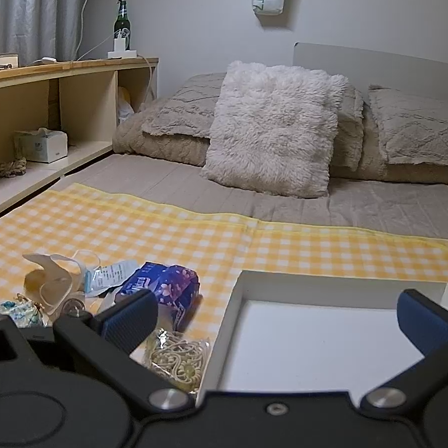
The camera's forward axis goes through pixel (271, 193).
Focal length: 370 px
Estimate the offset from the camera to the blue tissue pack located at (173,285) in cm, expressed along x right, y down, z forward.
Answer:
-14.0, 11.3, 47.2
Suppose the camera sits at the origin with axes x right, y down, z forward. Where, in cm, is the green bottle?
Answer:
-64.6, -71.1, 130.9
